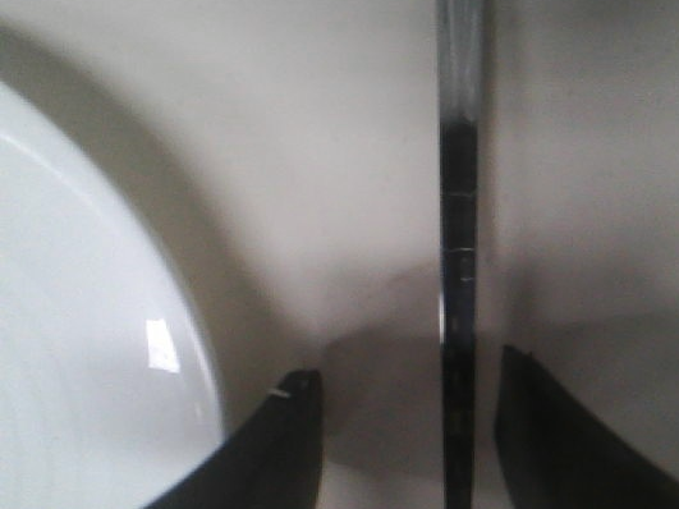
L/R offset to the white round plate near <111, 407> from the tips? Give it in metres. 0.062 metres to the left.
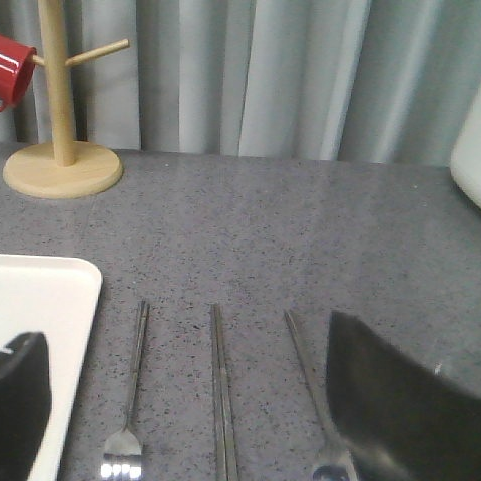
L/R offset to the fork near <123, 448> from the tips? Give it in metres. 0.043 metres to the left.
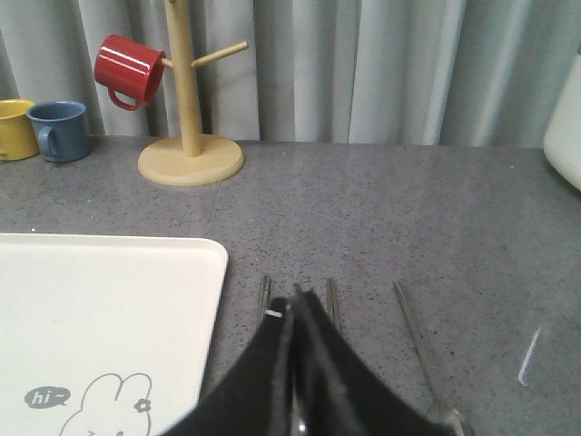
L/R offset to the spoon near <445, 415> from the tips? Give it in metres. 0.110 metres to the right.
